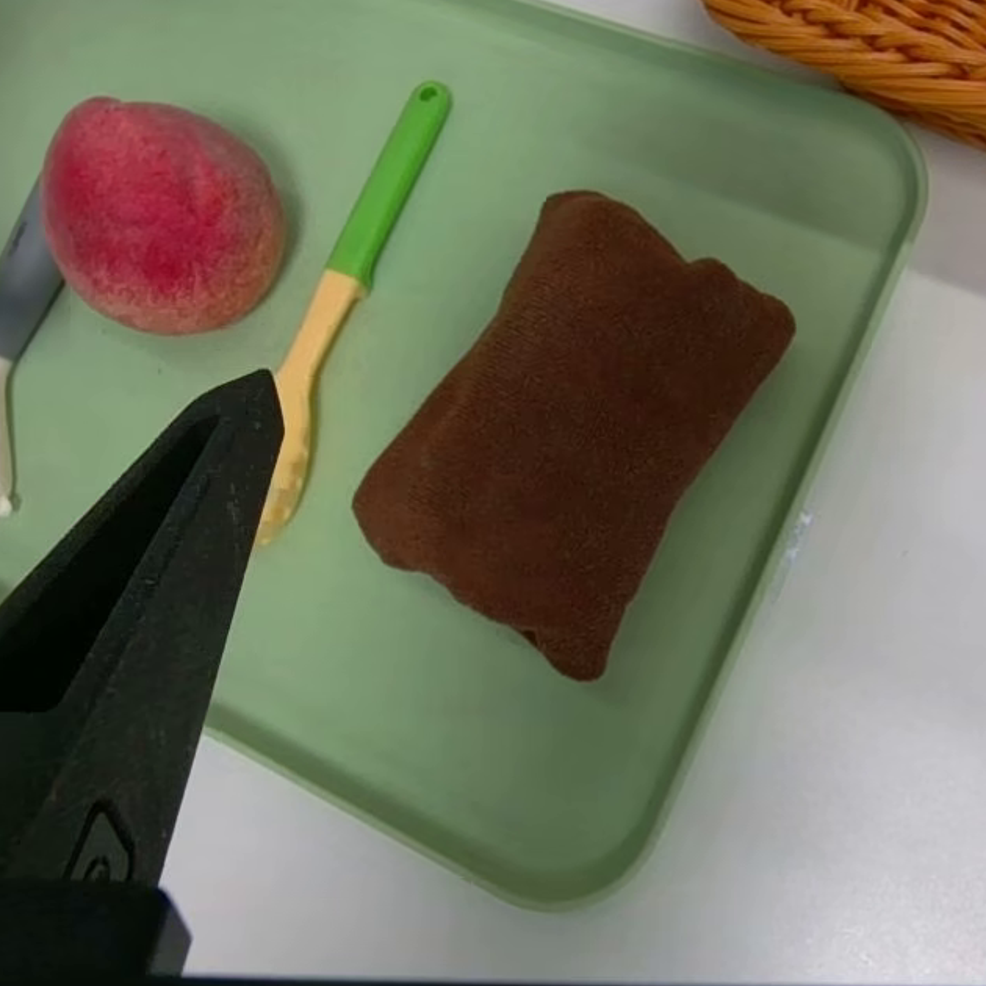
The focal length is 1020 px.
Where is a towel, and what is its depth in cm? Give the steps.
Location: (581, 424)
Edge pixels: (465, 604), (683, 257)
Size in the image = sqrt((683 - 465)^2 + (604 - 257)^2) = 410 px
Actual size: about 11.0 cm
Depth = focal length * actual size / size in the image = 1020 * 11.0 / 410 = 27.4 cm
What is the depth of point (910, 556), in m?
0.306
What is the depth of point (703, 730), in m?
0.298
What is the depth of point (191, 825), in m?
0.324
